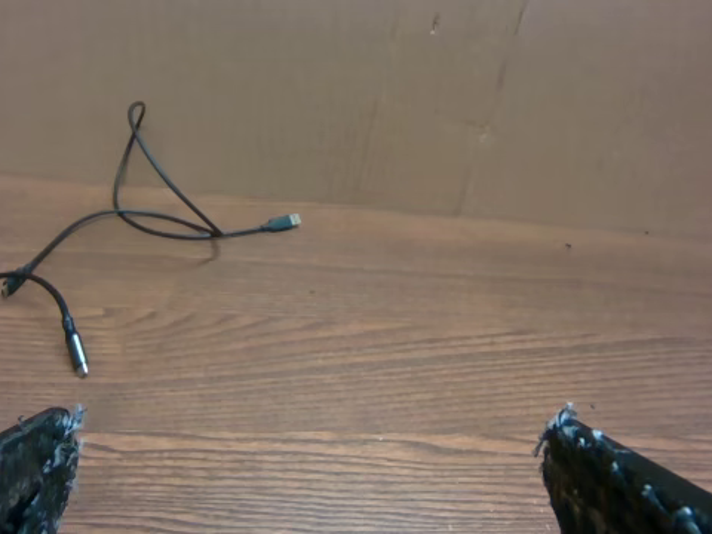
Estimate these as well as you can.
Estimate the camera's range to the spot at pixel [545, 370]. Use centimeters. Roughly 41.1 centimeters
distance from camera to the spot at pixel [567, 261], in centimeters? Roughly 60.5 centimeters
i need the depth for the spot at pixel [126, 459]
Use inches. Roughly 10.3 inches
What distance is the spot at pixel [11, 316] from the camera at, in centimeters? Roughly 33.8 centimeters
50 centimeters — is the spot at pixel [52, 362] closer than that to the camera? Yes
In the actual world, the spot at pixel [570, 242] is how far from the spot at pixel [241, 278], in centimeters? Roughly 44.7 centimeters
